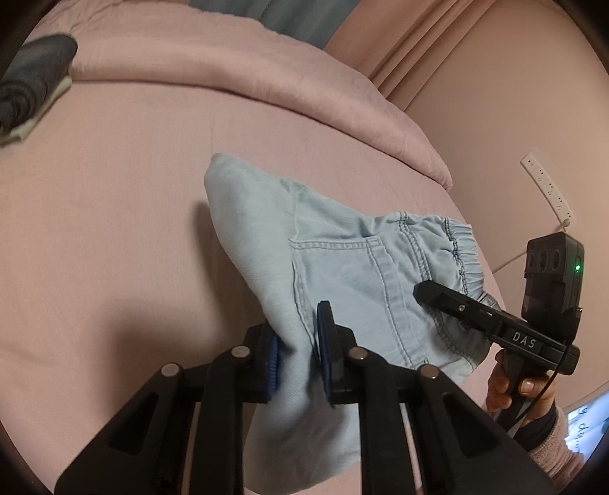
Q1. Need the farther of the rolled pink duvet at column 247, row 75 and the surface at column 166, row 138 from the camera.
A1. the rolled pink duvet at column 247, row 75

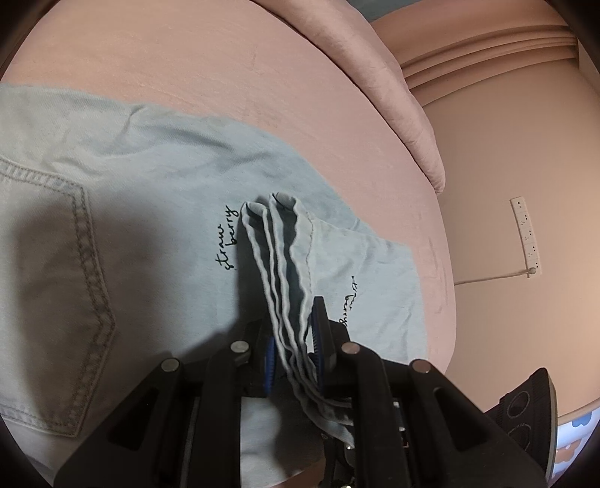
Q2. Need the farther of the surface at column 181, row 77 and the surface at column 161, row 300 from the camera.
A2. the surface at column 181, row 77

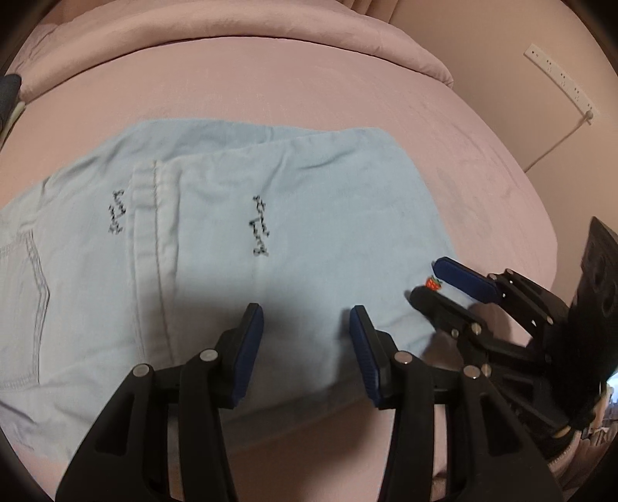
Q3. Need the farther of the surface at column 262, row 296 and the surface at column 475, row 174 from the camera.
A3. the surface at column 475, row 174

